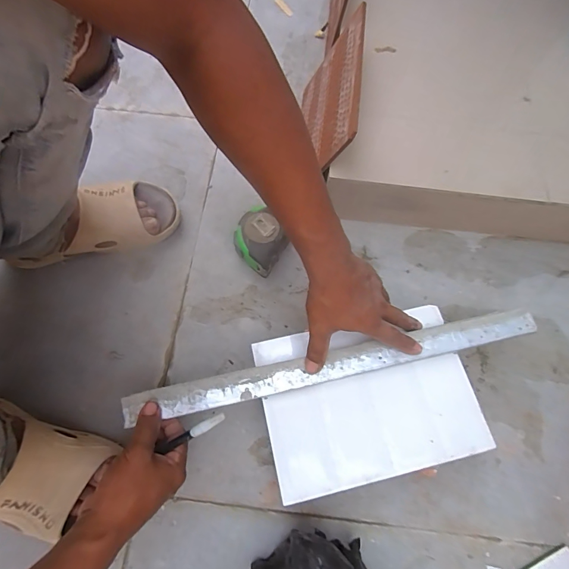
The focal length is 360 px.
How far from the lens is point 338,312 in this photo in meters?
0.372

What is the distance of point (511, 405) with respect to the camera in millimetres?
487

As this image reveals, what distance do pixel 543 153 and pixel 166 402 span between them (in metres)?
0.609

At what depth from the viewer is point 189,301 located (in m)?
0.536

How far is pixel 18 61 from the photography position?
8.77 inches

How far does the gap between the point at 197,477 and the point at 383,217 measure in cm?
45.1

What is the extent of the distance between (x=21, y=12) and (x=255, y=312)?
15.59 inches

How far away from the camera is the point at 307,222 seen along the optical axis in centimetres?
32.9

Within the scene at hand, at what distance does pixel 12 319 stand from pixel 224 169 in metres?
0.394

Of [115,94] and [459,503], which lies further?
[115,94]

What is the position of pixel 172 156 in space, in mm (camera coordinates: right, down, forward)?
(-193, -219, 626)

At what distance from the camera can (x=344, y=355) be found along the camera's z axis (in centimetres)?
43.5

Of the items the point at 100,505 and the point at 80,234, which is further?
the point at 80,234

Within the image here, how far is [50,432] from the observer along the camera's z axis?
0.417 meters

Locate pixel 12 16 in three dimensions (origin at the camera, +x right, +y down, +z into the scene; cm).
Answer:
(-15.2, -15.0, 20.4)

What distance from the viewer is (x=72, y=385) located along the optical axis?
1.632ft

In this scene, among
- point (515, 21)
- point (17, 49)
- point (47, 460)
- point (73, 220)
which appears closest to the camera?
point (17, 49)

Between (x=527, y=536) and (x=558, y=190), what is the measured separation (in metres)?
0.438

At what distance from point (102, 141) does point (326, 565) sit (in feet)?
2.254

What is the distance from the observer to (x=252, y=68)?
262 mm

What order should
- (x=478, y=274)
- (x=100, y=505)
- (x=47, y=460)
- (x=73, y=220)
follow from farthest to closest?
(x=478, y=274)
(x=73, y=220)
(x=47, y=460)
(x=100, y=505)

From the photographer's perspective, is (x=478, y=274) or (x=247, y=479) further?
(x=478, y=274)

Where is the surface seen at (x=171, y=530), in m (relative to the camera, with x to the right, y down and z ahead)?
(-0.134, 0.292, 0.433)
